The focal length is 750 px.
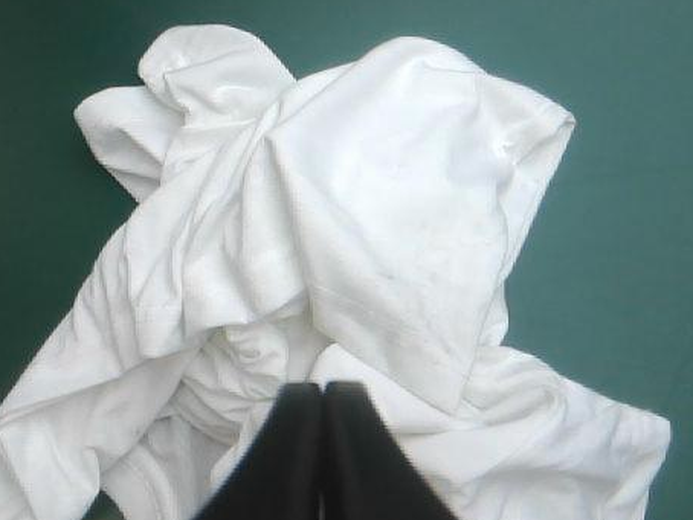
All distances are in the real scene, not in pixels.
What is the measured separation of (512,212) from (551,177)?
31mm

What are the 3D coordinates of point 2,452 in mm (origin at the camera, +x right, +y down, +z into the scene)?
(-148, 83, 324)

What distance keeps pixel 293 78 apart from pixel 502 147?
106 mm

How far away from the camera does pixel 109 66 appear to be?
38.0cm

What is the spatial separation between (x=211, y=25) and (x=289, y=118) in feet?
0.31

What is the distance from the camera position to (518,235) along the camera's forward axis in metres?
0.35

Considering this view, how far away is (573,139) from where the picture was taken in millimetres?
364

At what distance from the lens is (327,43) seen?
377 millimetres

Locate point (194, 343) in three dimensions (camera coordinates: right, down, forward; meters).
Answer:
(-0.064, 0.035, 0.315)

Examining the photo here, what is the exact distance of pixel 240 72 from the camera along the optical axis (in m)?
0.36

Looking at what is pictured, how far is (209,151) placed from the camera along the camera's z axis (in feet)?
1.14

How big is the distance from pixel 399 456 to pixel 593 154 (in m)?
0.30

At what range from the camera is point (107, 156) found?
0.36 metres

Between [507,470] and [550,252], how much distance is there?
11.2 cm

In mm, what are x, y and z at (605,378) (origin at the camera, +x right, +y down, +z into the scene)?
(116, 53, 348)

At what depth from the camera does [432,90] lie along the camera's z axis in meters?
0.34

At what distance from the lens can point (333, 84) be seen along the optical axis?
0.33 m

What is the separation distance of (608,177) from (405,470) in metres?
0.30
